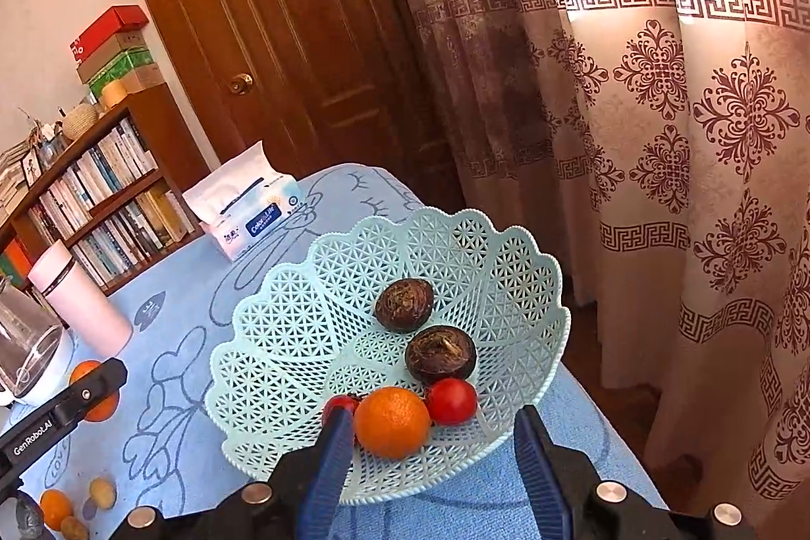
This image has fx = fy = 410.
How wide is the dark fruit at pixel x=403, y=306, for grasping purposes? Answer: about 4.0 cm
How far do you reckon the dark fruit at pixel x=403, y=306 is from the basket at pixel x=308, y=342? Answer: about 7.6 cm
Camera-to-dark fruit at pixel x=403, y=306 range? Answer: about 26.6 cm
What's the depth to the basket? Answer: about 28.2 cm
